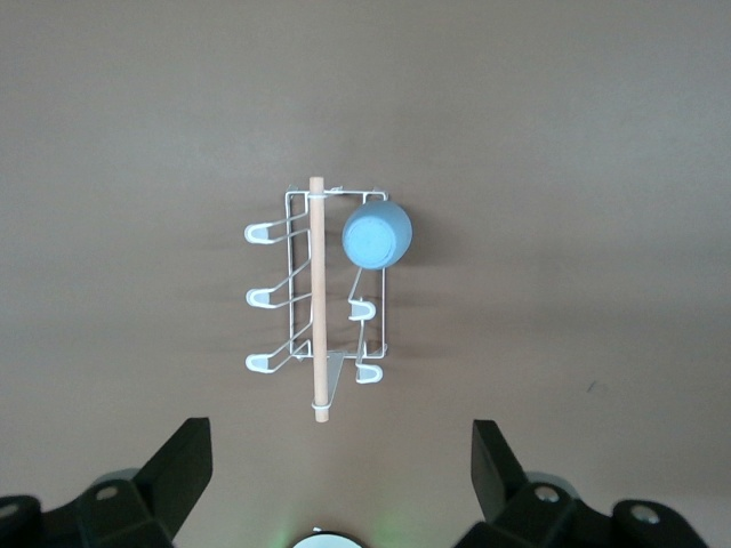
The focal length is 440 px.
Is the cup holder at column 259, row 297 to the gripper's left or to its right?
left
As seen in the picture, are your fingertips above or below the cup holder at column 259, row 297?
below
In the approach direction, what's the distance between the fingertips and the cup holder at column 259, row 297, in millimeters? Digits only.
300
